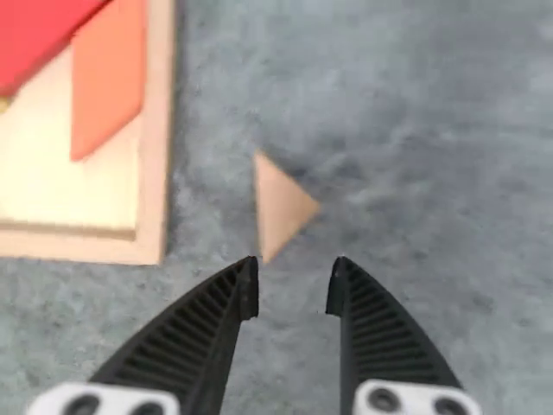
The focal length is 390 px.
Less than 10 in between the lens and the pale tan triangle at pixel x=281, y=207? Yep
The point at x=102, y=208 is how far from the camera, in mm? Roughly 158 mm
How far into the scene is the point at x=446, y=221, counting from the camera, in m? Roughly 0.173 m
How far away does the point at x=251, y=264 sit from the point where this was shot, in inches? Roughly 4.9 in
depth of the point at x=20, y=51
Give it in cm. Roughly 14.4 cm
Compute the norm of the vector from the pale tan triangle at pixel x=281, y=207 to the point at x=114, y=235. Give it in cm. Roughly 6.7 cm
